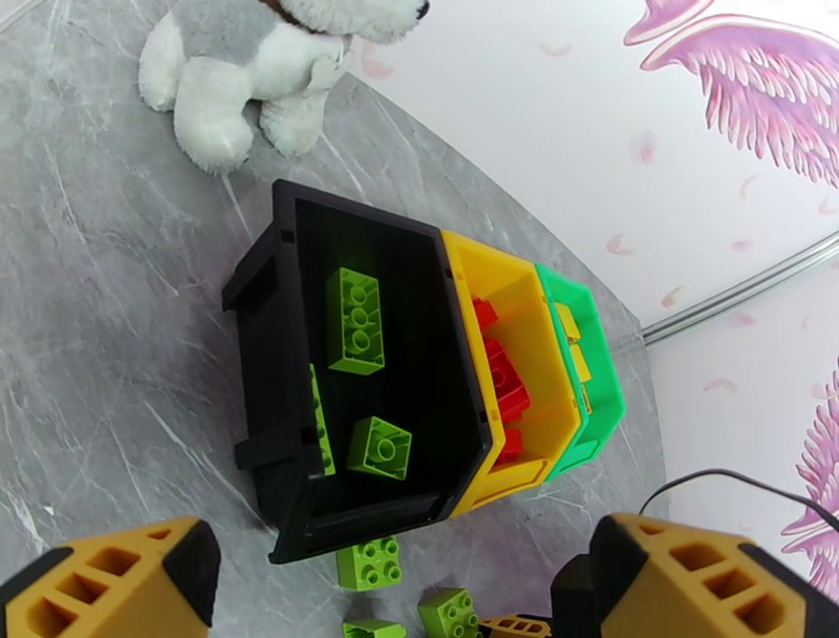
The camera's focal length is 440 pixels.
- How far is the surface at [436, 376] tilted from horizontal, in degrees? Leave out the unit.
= 90
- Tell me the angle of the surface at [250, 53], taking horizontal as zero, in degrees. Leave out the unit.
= 76
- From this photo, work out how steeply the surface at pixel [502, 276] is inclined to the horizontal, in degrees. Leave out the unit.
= 81
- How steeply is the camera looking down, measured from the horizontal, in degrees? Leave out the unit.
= 39
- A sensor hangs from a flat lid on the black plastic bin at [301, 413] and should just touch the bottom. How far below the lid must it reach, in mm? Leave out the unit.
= 75
